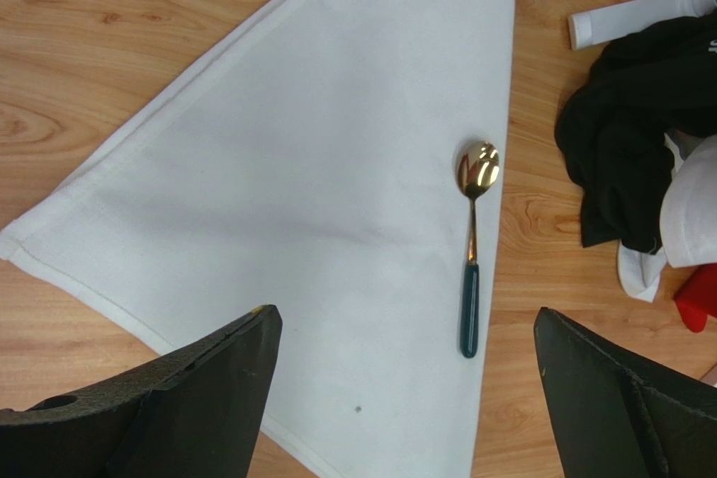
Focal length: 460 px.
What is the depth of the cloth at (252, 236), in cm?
32.3
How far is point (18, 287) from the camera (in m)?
0.252
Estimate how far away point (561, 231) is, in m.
0.458
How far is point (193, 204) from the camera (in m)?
0.288
